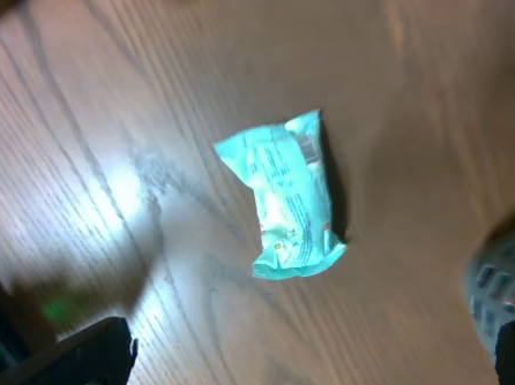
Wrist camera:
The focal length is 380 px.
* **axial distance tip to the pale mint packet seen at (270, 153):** 18.3 centimetres
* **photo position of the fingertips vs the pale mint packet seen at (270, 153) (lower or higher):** lower
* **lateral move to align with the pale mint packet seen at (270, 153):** 2.9 centimetres left
